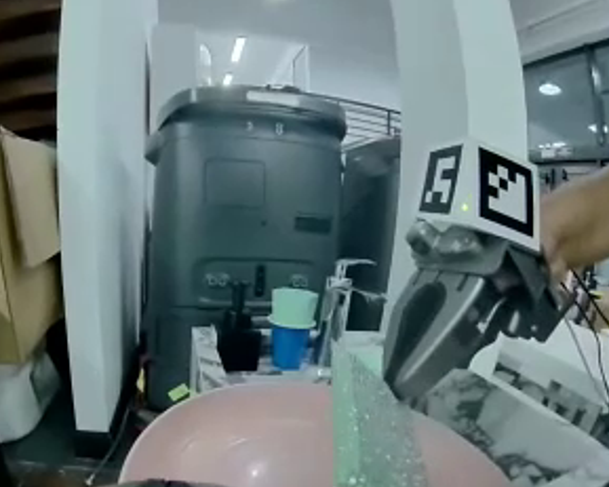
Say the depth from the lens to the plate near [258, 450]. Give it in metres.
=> 0.228 metres
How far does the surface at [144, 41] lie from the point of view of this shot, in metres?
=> 1.626 metres
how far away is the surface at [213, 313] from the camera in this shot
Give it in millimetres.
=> 822 millimetres
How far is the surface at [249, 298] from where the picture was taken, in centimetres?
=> 86.1 centimetres
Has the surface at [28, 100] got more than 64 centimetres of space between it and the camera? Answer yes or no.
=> yes
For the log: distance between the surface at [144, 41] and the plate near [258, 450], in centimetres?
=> 210.7 centimetres
